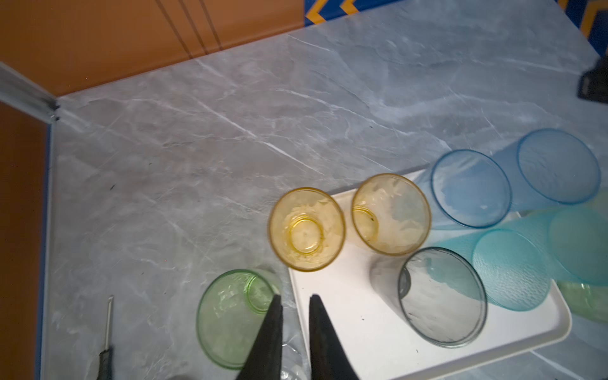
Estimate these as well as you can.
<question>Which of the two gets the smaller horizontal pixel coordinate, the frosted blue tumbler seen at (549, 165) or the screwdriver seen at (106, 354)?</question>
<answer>The screwdriver.</answer>
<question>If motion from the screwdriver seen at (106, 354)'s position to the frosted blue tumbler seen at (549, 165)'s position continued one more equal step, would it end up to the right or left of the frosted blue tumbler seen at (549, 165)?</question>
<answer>Right.</answer>
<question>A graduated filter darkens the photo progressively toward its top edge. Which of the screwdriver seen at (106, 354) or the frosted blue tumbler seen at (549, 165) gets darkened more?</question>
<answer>The frosted blue tumbler.</answer>
